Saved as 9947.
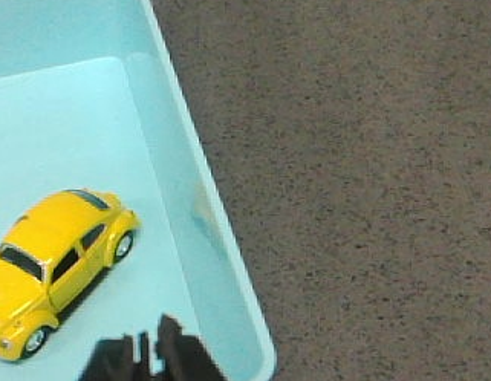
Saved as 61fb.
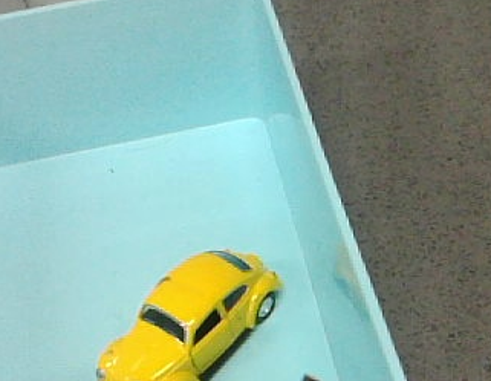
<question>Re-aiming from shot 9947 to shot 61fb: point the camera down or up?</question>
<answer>Up.</answer>
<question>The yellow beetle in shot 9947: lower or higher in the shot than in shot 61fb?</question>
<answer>Higher.</answer>
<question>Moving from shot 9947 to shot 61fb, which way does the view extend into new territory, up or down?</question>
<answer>Up.</answer>
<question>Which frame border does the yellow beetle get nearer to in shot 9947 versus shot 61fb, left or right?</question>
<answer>Left.</answer>
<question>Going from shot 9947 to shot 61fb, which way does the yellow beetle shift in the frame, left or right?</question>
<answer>Right.</answer>
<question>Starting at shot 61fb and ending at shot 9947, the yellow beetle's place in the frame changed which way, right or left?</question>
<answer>Left.</answer>
